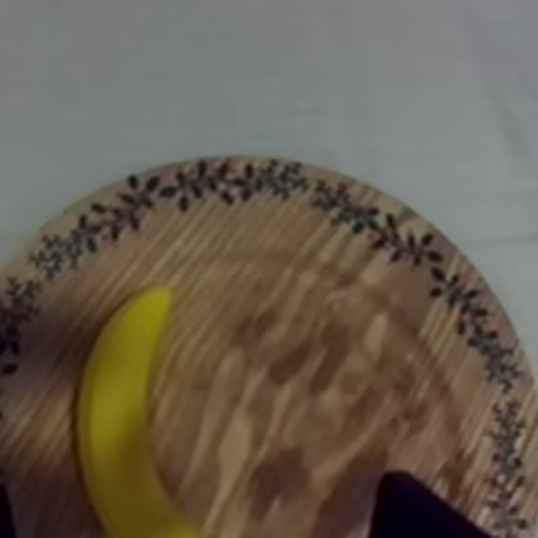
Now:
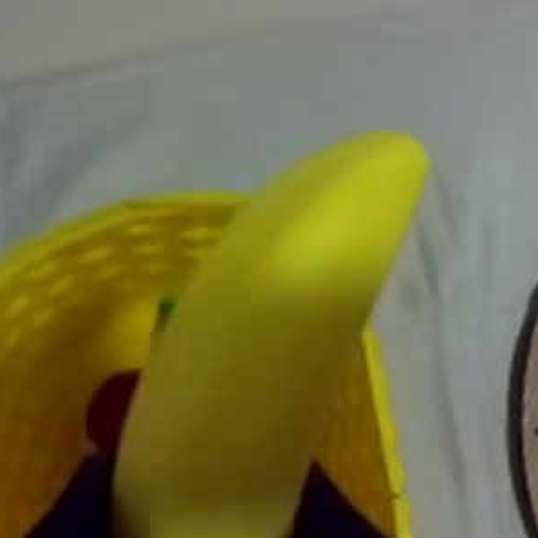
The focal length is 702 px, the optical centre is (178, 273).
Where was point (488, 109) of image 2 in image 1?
out of view
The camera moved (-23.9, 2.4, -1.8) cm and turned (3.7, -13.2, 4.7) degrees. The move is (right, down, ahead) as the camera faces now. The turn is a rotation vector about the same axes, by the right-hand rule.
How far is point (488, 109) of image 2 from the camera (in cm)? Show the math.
Match in image 1: out of view, so can't triangulate
Estimated depth: about 44.0 cm
